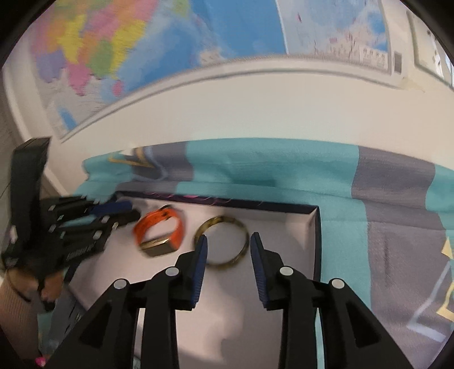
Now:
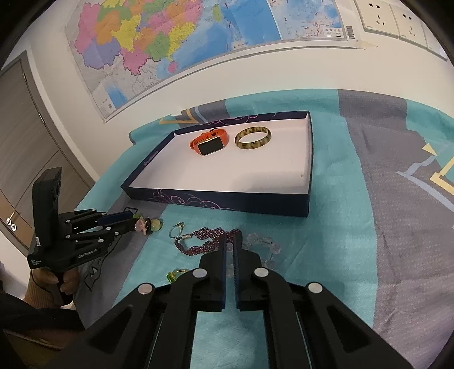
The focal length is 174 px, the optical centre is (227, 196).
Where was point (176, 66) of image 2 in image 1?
[122, 87]
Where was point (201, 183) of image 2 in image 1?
hidden
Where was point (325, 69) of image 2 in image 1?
[348, 114]
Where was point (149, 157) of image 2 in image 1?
hidden
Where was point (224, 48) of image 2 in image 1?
[187, 62]
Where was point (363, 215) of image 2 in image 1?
out of view
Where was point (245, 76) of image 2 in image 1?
[217, 110]
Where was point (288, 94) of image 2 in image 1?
[283, 147]
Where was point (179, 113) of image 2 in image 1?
[130, 153]
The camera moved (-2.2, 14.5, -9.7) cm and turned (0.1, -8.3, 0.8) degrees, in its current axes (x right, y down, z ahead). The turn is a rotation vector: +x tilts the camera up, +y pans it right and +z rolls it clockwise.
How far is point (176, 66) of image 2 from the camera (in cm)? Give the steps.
Match in image 1: (122, 87)
Lens distortion: too large to triangulate
Depth by eye ≈ 33.9 cm
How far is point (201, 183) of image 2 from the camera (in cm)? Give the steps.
Match in image 1: hidden, so can't triangulate
Depth by eye ≈ 24.3 cm
